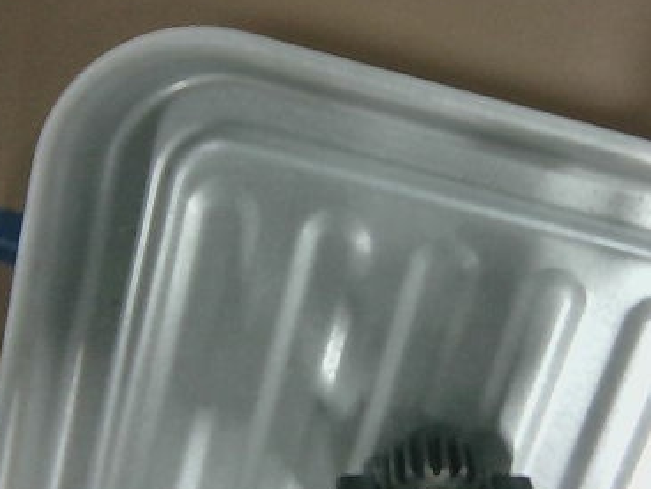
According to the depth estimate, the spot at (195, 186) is 143 mm from the camera.
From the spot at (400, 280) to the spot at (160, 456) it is 57 mm.
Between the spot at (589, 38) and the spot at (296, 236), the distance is 60 mm.
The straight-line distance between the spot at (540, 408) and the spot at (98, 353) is 81 mm.
